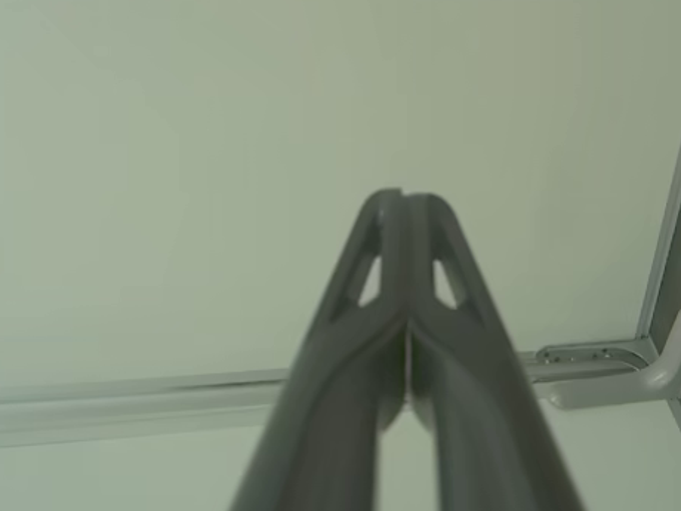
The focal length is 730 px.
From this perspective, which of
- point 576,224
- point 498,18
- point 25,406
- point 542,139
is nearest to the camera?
point 498,18

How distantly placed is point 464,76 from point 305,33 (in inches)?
7.68

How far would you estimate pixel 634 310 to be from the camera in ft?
3.636

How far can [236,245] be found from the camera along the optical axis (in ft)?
3.254

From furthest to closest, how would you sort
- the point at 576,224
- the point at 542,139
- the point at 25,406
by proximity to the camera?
1. the point at 25,406
2. the point at 576,224
3. the point at 542,139

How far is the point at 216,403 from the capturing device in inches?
43.22

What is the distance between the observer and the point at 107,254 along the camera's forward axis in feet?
3.257

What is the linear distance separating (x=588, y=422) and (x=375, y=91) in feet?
1.777

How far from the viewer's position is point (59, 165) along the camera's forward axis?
896mm

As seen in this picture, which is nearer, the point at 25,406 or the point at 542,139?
the point at 542,139

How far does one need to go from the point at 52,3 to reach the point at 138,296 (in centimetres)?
43.2

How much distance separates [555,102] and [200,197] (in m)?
0.464

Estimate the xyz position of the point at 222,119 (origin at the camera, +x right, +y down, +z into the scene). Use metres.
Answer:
(-0.141, -0.164, 0.866)

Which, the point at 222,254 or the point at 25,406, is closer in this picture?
the point at 222,254

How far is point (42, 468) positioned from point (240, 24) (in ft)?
2.149

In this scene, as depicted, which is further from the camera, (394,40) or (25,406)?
(25,406)

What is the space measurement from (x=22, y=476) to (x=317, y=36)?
0.700m

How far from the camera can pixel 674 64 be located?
83.2cm

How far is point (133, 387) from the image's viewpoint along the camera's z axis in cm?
115.7

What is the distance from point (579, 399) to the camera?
102.3 cm

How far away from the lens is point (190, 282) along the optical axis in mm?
1032

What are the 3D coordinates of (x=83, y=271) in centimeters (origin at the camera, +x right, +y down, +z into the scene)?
(-34.6, 2.0, 101.2)

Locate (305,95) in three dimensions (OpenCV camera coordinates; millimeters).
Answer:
(-41, -190, 848)
